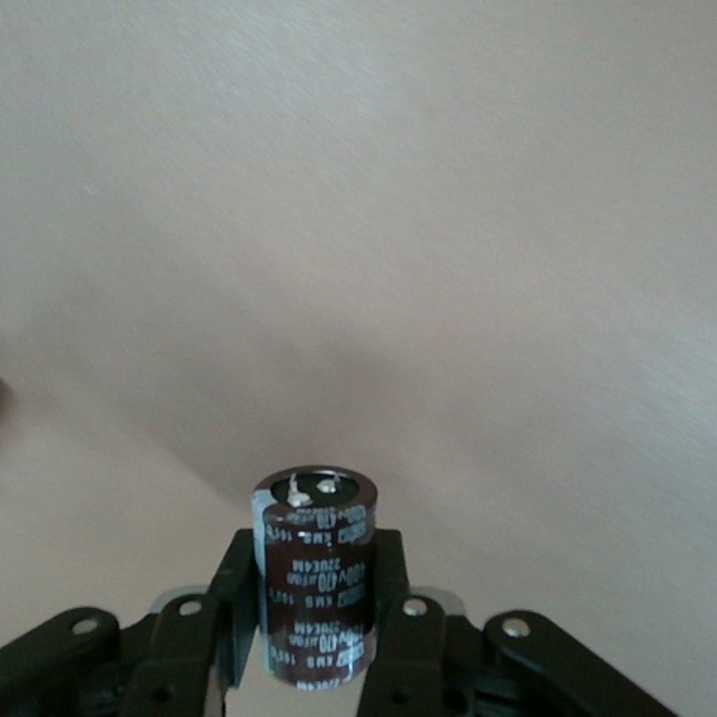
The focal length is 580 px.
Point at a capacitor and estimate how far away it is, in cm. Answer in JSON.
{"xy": [312, 577], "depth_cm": 13.2}
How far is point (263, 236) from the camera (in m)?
0.18
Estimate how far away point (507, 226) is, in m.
0.17
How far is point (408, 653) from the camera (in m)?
0.10
